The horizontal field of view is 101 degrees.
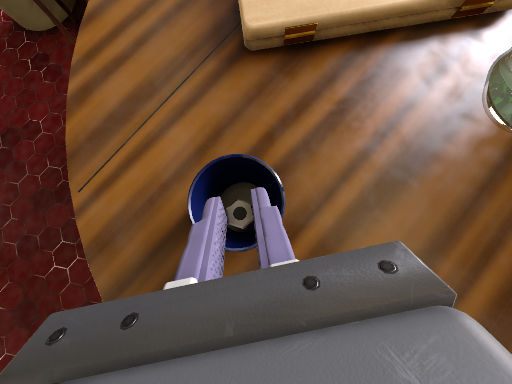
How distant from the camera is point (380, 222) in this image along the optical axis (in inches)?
8.74

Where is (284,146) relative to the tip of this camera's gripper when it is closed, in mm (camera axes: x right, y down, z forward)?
(45, -61, 89)

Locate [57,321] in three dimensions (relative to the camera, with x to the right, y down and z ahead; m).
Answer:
(-0.059, 0.038, 0.062)

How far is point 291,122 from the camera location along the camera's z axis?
24.5cm

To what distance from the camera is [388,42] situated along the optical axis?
25.5cm

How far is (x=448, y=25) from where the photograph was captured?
25.4 cm

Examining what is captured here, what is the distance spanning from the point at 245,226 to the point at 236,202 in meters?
0.018

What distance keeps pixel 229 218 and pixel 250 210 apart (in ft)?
0.052

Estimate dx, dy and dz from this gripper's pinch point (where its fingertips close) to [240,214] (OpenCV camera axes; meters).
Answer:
(0.002, 0.007, -0.004)

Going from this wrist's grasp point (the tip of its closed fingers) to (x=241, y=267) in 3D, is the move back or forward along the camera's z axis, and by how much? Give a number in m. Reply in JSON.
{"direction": "forward", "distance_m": 0.070}

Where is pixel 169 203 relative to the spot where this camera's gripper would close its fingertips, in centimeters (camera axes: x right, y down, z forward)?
(-8.5, 0.4, 8.6)

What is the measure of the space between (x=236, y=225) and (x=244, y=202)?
1.7cm

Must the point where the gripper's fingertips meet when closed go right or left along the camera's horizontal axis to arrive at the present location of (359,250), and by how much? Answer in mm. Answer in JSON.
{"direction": "right", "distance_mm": 44}

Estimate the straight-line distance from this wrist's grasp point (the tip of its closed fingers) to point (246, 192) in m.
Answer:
0.080

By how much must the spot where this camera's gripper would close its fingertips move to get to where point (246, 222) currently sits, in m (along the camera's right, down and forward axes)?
(0.006, 0.012, -0.005)

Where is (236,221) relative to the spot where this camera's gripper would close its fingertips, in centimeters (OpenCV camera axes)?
(-0.1, 1.2, -0.4)

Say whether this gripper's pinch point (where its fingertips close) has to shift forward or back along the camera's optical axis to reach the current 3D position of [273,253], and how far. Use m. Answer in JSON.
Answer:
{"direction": "back", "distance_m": 0.066}

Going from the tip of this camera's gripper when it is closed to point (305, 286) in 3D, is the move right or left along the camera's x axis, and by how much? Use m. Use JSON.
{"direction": "right", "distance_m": 0.026}

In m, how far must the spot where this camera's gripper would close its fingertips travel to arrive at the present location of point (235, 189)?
0.083

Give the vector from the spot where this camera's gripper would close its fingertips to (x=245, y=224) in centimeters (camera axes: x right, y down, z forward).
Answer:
(0.5, 1.4, -0.5)
